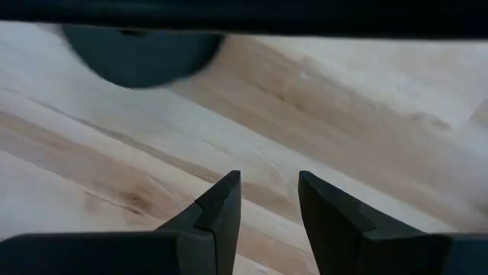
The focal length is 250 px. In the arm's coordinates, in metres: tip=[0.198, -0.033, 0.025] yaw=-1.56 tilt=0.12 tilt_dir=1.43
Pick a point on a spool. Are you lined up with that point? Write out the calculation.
Spool: pixel (141, 53)
Spot straight below the gripper: (274, 150)
Error right in the image ≈ -0.052 m
Error up in the image ≈ 0.054 m
Image right, in the arm's axes = (cos(yaw), sin(yaw)) = (cos(-1.56), sin(-1.56)) = (0.011, -1.000)
Image up, in the arm's axes = (-sin(yaw), cos(yaw)) = (1.000, 0.011)
Move = error right * image right + error up * image up = -0.052 * (0.011, -1.000) + 0.054 * (1.000, 0.011) = (0.053, 0.053) m
New position = tip + move = (0.198, -0.033) + (0.053, 0.053) = (0.251, 0.020) m
Distance to move = sqrt(0.053^2 + 0.053^2) = 0.075 m
Lined up (within 0.02 m)? 0.075 >= 0.02, so no
